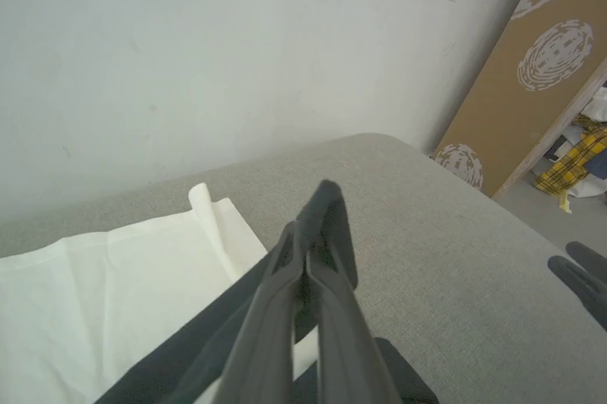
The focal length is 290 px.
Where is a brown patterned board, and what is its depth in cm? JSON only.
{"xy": [550, 78], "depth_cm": 71.7}
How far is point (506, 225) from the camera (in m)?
0.423
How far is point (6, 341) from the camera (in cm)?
19.7
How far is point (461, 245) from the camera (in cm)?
36.2
